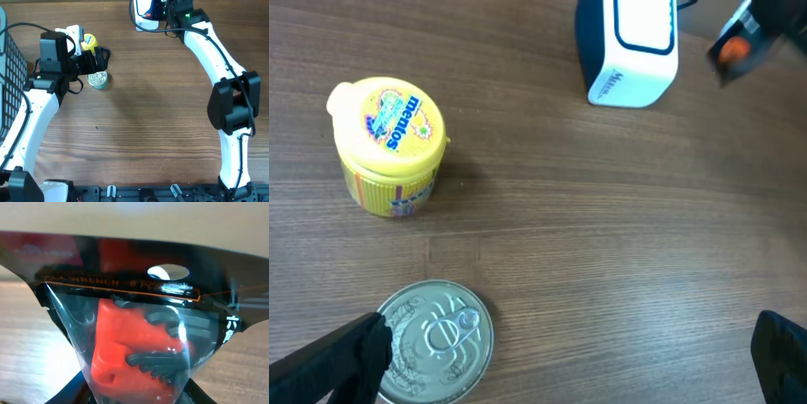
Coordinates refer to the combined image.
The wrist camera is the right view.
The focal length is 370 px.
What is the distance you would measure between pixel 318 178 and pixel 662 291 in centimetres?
29.7

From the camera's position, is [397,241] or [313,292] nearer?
[313,292]

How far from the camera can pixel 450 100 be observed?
1.048 ft

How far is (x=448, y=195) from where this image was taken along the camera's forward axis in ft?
0.963

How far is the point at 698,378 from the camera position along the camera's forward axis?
32.1cm

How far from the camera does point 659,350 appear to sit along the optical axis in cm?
31.6

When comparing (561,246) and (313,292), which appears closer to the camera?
(313,292)

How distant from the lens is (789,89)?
1.741 feet

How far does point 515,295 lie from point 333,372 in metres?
0.214

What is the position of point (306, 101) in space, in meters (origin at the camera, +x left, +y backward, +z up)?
(0.167, -0.279, 0.073)

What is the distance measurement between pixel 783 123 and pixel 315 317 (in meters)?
0.588

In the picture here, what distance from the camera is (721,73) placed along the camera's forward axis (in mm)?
253

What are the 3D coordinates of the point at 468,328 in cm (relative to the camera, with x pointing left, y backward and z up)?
(4.4, -23.9, -8.2)

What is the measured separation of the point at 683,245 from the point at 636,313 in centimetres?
9.3

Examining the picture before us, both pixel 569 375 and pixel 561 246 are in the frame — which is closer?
pixel 569 375

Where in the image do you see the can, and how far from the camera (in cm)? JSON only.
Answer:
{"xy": [433, 344], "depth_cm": 23.0}

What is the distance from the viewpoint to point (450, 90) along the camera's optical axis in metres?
0.322

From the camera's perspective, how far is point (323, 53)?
294mm
